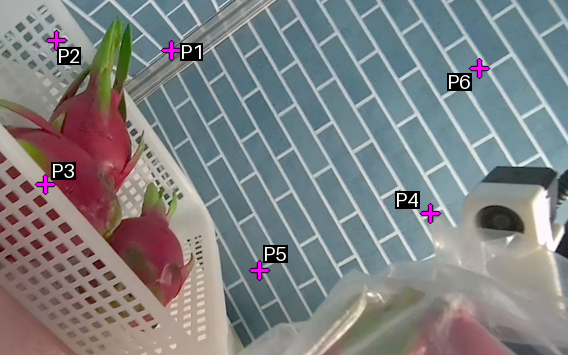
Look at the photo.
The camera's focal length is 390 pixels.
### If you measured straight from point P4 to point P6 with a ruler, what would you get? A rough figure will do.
23 cm

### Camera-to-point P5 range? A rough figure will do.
73 cm

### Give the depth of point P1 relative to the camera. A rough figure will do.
73 cm

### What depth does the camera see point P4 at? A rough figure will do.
72 cm

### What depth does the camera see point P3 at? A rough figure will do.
20 cm

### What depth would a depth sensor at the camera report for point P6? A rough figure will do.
71 cm

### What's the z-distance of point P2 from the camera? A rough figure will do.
38 cm

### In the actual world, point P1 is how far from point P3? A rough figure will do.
58 cm

